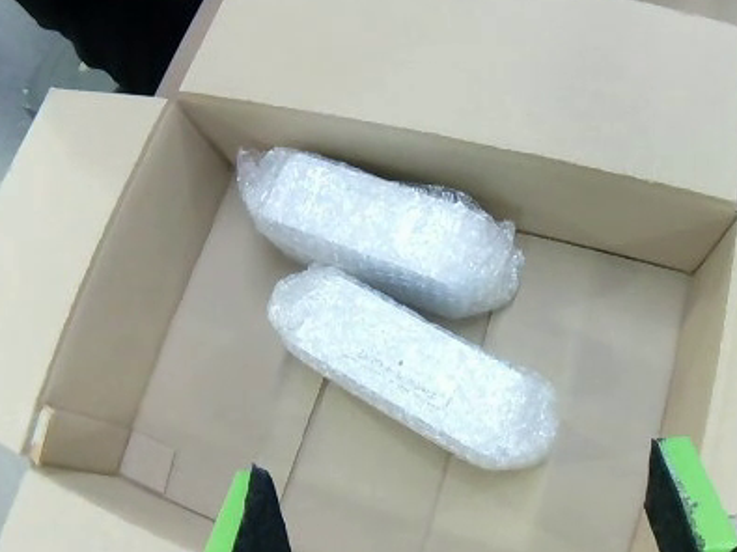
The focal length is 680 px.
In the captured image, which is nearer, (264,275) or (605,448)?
(605,448)

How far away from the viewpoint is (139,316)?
17.17 inches

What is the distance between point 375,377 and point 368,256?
2.78 inches

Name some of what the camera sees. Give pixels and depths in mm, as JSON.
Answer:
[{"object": "box", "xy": [459, 66], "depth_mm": 375}]

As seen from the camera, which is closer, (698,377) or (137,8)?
(698,377)

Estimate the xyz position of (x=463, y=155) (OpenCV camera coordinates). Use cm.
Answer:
(5.4, -6.9, 37.9)

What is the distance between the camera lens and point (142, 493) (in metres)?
0.42

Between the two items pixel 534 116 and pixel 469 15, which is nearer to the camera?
pixel 534 116

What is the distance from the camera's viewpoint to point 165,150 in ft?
1.38

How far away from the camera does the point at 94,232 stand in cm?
39.0

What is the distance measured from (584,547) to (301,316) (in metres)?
0.22

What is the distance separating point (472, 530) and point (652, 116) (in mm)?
267

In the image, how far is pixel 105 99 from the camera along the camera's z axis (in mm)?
427

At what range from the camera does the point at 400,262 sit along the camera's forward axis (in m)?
0.38

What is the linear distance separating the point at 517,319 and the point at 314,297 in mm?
137

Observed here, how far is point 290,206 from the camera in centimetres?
40.1

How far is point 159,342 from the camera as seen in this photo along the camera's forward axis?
0.46 m

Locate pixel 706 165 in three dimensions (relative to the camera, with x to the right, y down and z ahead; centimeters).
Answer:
(18.2, -6.1, 33.0)
